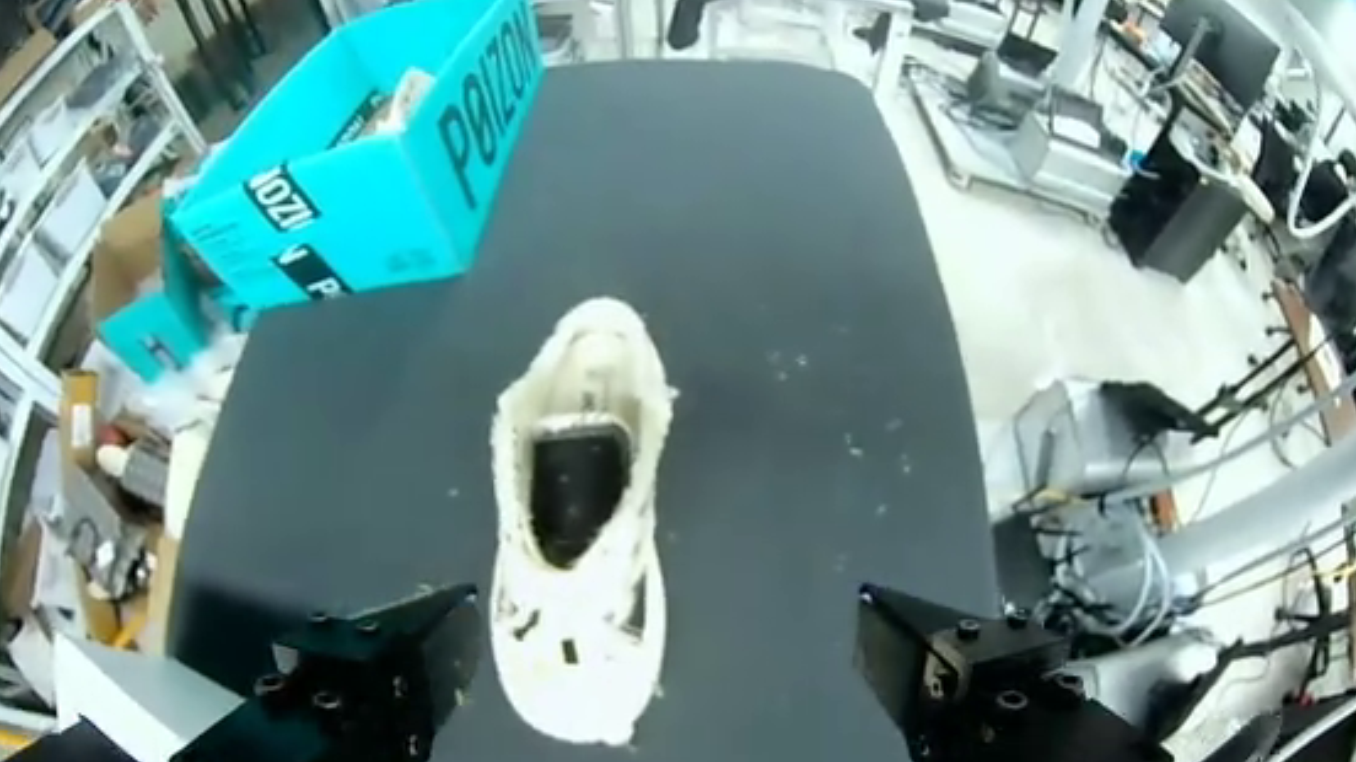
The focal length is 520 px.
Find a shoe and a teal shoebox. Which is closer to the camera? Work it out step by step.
Shoe: pixel (583, 424), depth ≈ 26.9 cm
Teal shoebox: pixel (303, 210), depth ≈ 31.8 cm
Compare the depths: 26.9 < 31.8
Closer to the camera: shoe
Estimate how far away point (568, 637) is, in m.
0.228
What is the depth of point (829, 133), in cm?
51.6
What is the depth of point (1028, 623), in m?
0.071
